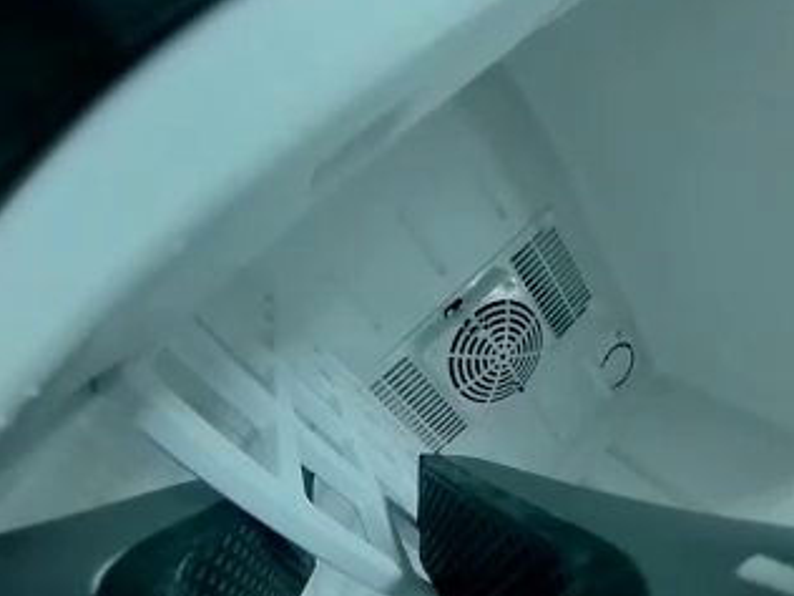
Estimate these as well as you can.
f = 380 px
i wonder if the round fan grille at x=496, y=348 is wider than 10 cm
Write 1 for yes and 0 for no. 0
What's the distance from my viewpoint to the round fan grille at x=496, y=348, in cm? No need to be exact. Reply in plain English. Along the camera's viewing axis, the round fan grille at x=496, y=348 is 27 cm out.
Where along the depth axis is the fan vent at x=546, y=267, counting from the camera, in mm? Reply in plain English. The distance from the camera to the fan vent at x=546, y=267 is 268 mm.
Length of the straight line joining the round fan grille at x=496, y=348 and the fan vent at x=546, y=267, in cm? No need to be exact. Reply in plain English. Measured in 3D, the distance from the round fan grille at x=496, y=348 to the fan vent at x=546, y=267 is 7 cm.
